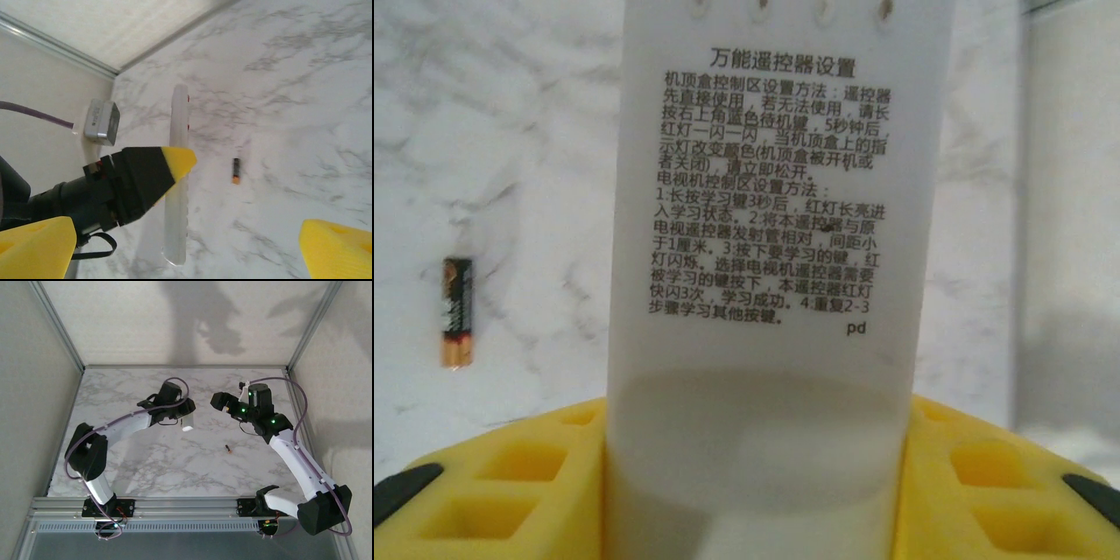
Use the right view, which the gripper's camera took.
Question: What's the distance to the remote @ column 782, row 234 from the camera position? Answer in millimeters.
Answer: 64 mm

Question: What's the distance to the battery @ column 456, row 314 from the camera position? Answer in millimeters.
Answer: 179 mm

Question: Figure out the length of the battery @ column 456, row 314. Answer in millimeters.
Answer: 44 mm

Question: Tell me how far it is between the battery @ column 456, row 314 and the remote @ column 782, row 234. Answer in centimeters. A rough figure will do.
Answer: 17 cm

